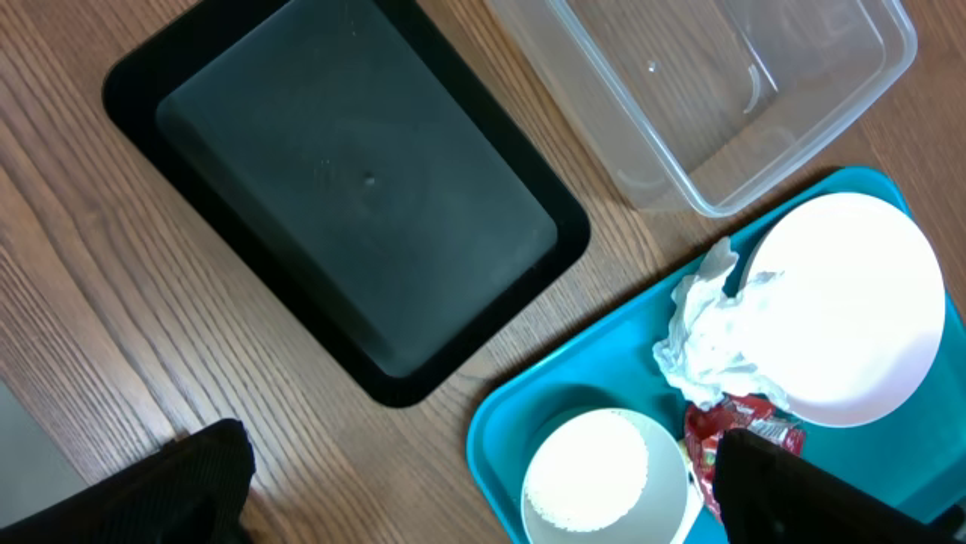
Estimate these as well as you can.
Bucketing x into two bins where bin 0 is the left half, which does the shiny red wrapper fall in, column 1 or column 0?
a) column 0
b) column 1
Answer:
b)
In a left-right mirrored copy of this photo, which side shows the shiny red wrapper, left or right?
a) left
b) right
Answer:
a)
